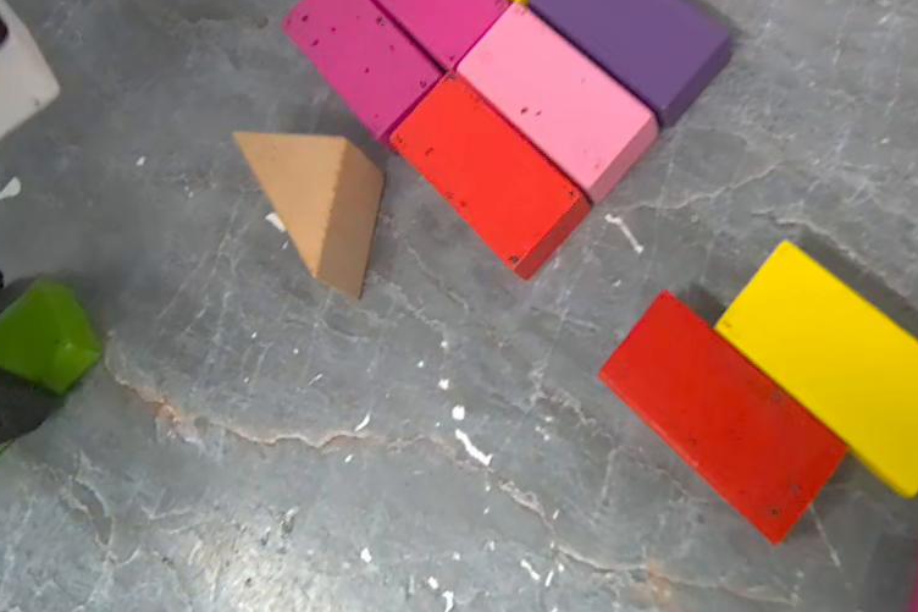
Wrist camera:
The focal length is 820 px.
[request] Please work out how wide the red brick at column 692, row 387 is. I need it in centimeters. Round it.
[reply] about 3 centimeters
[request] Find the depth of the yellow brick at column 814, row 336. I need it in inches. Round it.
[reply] about 8 inches
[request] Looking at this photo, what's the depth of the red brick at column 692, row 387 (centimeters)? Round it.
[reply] about 22 centimeters
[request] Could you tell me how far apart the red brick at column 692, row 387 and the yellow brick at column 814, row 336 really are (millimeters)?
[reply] about 34 millimeters
